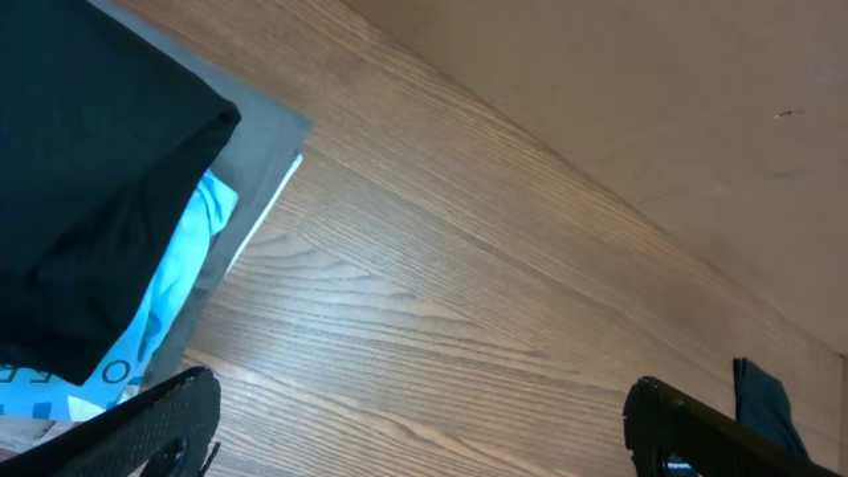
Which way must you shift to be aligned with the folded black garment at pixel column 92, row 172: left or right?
left
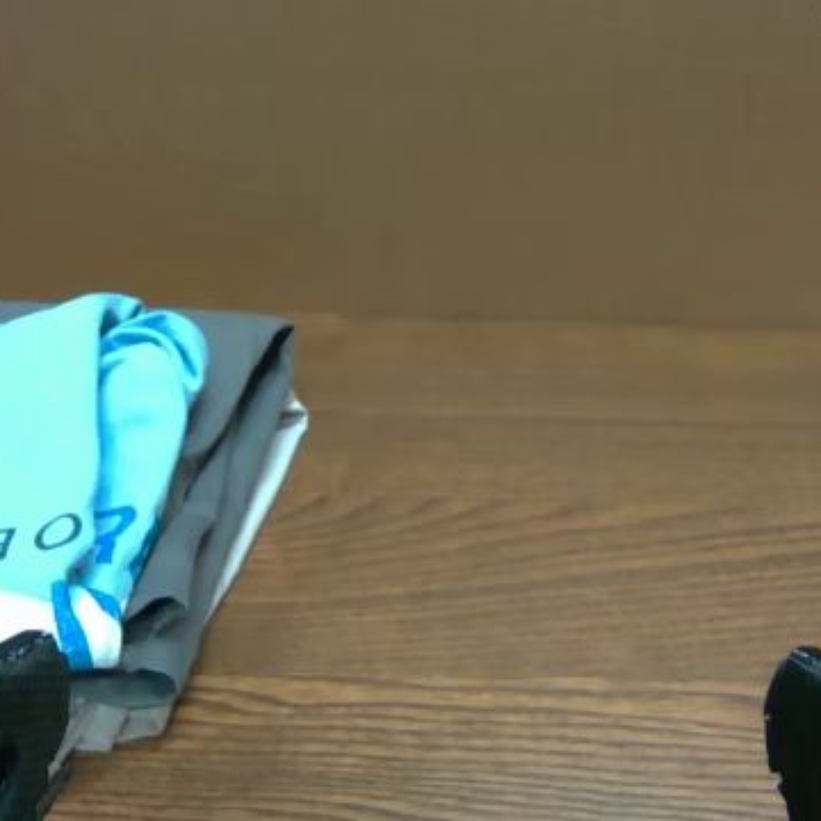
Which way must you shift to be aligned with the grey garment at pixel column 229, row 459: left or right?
left
